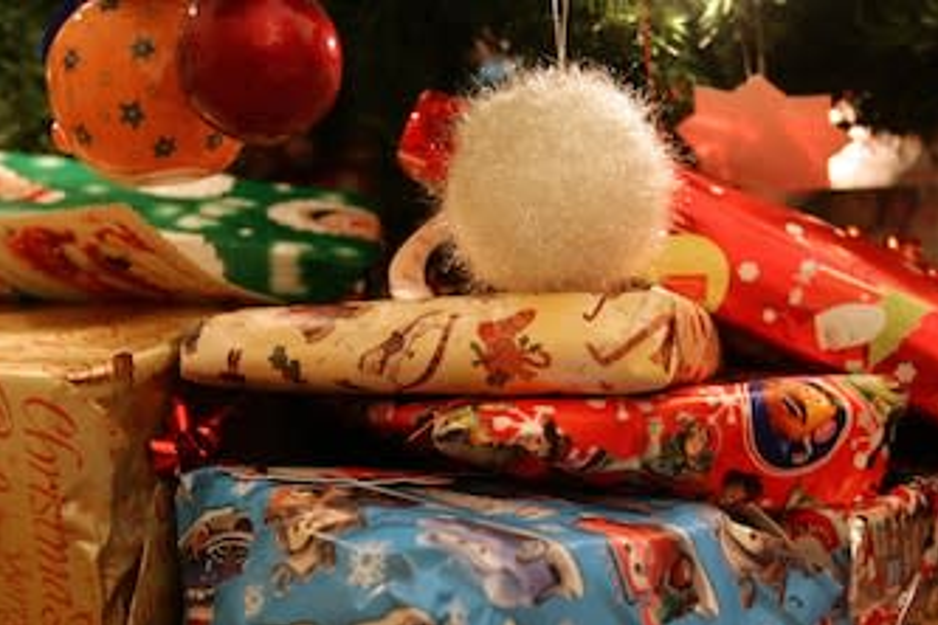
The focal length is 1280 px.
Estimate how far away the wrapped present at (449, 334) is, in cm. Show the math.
Edges: (179, 361), (717, 337)
Real span ≈ 26.0 cm
Span in the image = √((717 - 179)² + (361 - 337)²) = 539 px
Depth = focal length × real span / span in the image = 1280 × 26.0 / 539 = 61.7 cm
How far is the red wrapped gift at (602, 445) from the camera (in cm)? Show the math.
Edges: (365, 419), (893, 419)
Real span ≈ 25.5 cm
Span in the image = 893 - 365 = 528 px
Depth = focal length × real span / span in the image = 1280 × 25.5 / 528 = 61.8 cm
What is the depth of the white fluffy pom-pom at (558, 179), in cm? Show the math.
Edges: (444, 180), (677, 180)
Real span ≈ 11.6 cm
Span in the image = 677 - 444 = 233 px
Depth = focal length × real span / span in the image = 1280 × 11.6 / 233 = 63.7 cm
